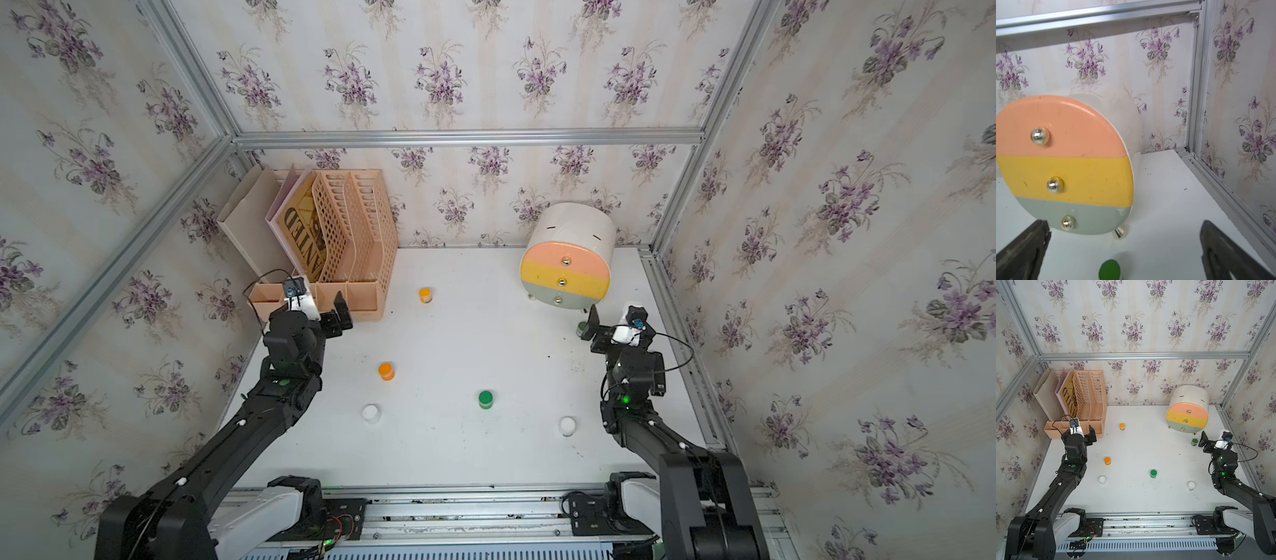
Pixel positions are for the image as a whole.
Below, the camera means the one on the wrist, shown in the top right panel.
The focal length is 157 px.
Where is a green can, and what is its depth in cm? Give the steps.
Pixel: (1109, 269)
Edges: (1099, 269), (1120, 269)
Span in the image = 1120 - 1099 = 21 px
Physical span ≈ 3.0 cm
Distance from the camera = focal length * physical span / span in the image = 157 * 3.0 / 21 = 22.4 cm
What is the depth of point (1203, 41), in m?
0.44
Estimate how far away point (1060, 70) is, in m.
0.46
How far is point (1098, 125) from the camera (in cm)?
20.4
